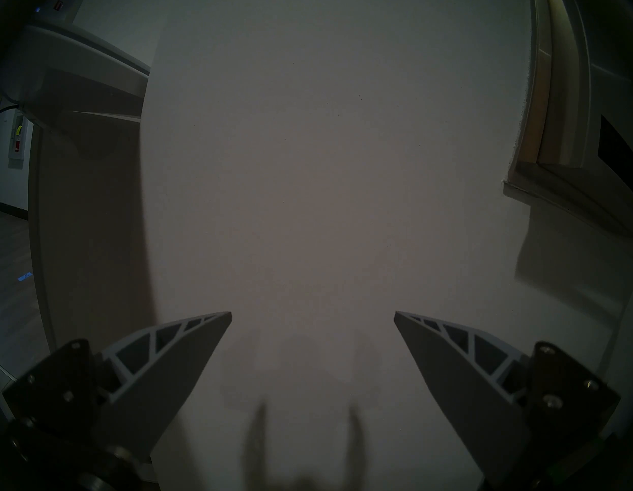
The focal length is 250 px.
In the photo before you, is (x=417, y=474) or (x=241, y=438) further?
(x=417, y=474)

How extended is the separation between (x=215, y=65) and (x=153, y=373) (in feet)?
0.598

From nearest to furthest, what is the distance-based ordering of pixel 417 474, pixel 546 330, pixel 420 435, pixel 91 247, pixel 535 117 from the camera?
pixel 535 117 < pixel 91 247 < pixel 546 330 < pixel 420 435 < pixel 417 474

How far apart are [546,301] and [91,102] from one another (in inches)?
17.60

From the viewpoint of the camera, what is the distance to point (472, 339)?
0.075 metres

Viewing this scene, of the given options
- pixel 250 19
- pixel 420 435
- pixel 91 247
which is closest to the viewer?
pixel 250 19

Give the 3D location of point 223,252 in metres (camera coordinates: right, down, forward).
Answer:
(-0.071, 0.006, 0.187)

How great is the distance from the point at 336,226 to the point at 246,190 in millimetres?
71

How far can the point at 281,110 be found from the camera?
0.531 feet

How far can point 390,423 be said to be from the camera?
254 mm

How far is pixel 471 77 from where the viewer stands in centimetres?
16.2

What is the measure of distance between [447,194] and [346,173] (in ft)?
0.268

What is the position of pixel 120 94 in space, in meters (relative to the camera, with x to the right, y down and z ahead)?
(-0.131, -0.102, 0.137)

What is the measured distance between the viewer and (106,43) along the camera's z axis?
0.105 metres

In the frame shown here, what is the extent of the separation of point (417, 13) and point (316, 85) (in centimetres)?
9.5

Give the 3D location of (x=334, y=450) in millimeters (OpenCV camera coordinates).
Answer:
(21, 241, 262)

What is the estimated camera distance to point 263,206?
0.588ft

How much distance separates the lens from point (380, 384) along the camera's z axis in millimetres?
235

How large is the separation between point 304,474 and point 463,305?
0.946 feet

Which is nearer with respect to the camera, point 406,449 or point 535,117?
point 535,117

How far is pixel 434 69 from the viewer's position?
16.0 cm

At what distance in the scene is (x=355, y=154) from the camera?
0.570 ft

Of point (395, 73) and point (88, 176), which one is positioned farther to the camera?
point (88, 176)
